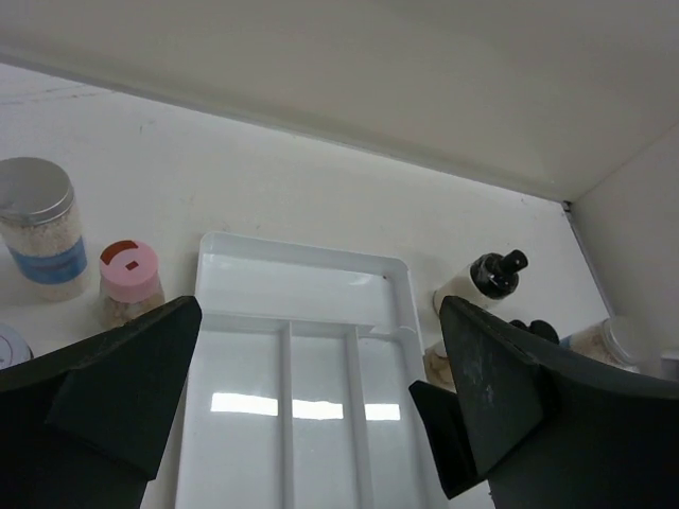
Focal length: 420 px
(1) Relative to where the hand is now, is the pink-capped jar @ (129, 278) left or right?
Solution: Left
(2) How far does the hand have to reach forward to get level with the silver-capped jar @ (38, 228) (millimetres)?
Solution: 142 millimetres
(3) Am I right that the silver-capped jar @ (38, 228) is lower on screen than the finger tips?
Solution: No
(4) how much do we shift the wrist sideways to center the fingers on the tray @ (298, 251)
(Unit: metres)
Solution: Left: 0.037 metres
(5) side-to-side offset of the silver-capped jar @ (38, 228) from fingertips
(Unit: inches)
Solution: Left: 8.9 inches
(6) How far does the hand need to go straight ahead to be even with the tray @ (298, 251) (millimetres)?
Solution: 259 millimetres
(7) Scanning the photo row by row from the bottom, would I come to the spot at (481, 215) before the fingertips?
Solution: No
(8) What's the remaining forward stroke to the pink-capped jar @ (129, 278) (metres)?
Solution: 0.128 metres
